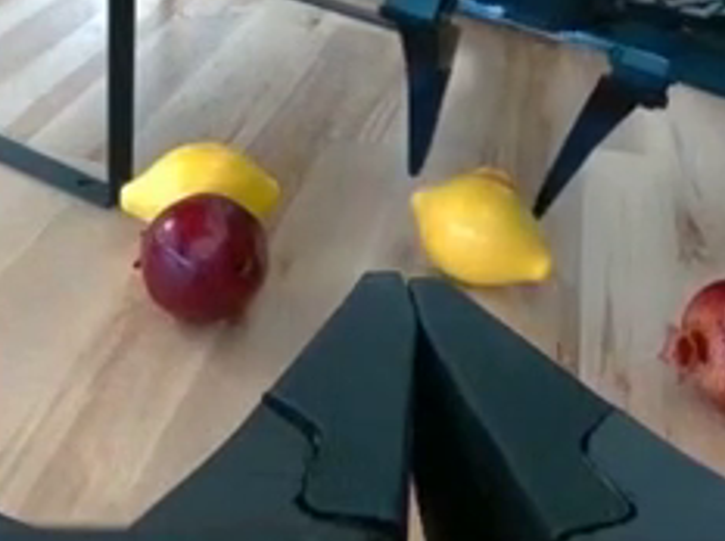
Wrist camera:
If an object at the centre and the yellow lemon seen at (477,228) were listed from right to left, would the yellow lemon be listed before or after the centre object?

Before.

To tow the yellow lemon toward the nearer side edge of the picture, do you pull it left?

No.

